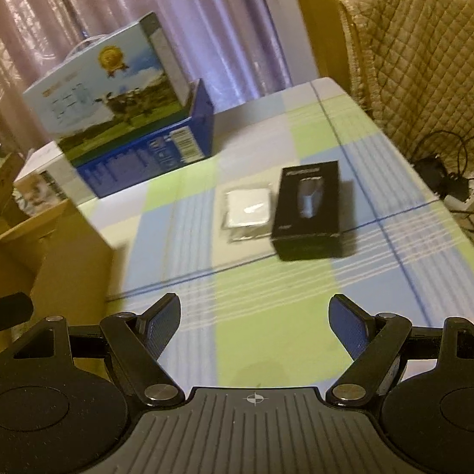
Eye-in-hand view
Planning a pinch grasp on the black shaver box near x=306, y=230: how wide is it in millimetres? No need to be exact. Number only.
78
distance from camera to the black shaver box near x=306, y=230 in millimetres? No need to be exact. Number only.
362
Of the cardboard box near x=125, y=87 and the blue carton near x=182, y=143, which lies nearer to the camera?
cardboard box
